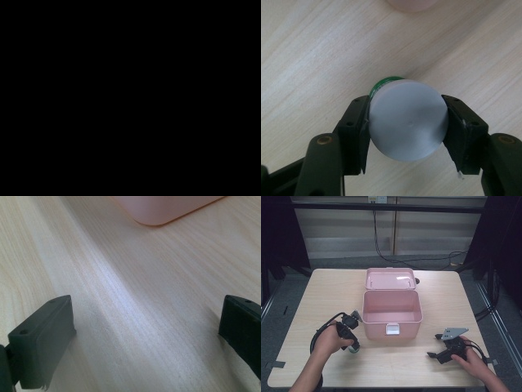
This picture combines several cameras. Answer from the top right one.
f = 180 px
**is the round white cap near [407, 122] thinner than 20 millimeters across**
No

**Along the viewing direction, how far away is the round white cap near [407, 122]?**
Approximately 0.087 meters.

